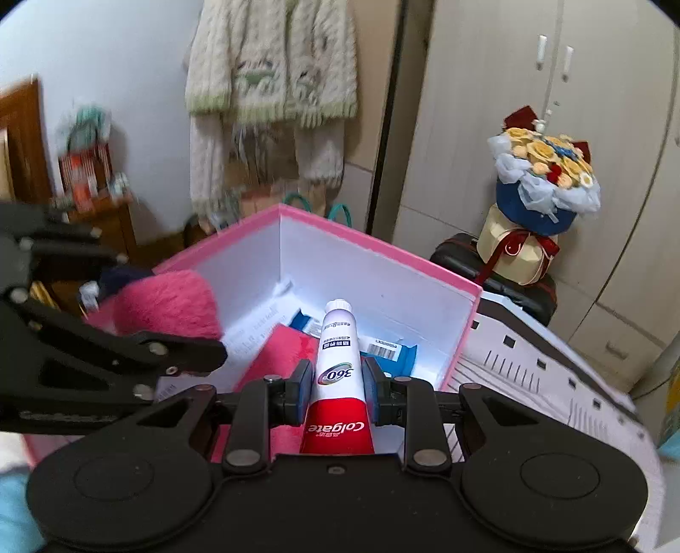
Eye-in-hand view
Tell me how far into the scene point (224, 179) sits, measured from the camera. Reply in plain English.
Answer:
Roughly 0.922 meters.
Tell me how far into the scene point (548, 103) sits, measured from the camera. Reply in plain English.
Answer:
Roughly 0.556 meters.
Tell me how far into the scene point (551, 273) sits, measured from the camera. Reply in plain English.
Answer:
Roughly 0.775 meters.
Tell me how far into the scene point (124, 391) sits, measured from the camera. Reply in plain English.
Answer:
Roughly 0.080 meters.
Tell me how far into the scene point (80, 373) sits, measured from the camera. Reply in plain English.
Answer:
Roughly 0.072 meters.
